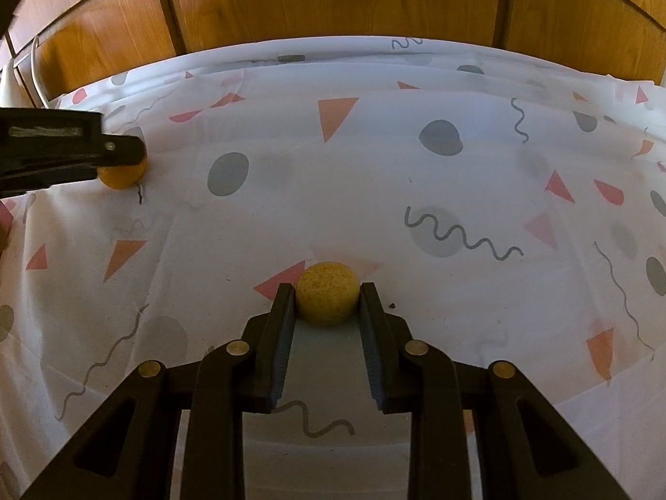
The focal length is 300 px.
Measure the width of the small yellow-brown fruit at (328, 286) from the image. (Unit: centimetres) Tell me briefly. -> It measures about 2.4 cm.
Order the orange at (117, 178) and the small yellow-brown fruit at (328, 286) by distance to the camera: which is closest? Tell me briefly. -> The small yellow-brown fruit is nearer the lens.
